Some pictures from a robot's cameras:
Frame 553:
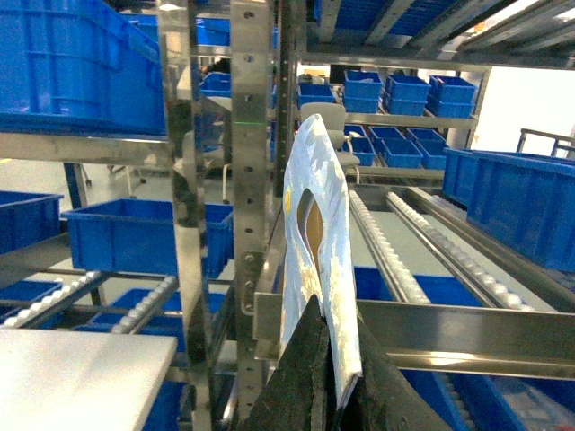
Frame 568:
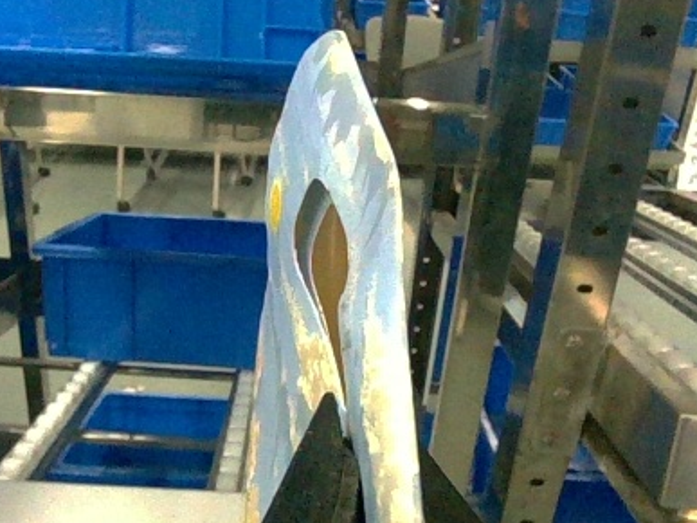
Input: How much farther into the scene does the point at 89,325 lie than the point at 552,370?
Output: 414 millimeters more distance.
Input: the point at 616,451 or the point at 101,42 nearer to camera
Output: The point at 101,42, by the look of it.
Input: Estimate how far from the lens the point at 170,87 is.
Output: It's roughly 508 millimeters from the lens.
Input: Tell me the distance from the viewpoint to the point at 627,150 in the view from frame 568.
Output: I'd estimate 540 millimeters.
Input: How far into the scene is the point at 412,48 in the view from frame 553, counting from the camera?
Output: It's about 1134 millimeters away.
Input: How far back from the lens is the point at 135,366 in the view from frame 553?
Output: Its depth is about 565 millimeters.
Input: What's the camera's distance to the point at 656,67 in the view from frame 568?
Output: I'd estimate 518 millimeters.
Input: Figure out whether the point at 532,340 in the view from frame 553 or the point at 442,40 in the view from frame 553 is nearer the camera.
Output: The point at 532,340 in the view from frame 553 is in front.
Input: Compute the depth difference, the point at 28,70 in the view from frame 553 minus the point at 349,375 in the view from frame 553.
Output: My estimate is 380 millimeters.
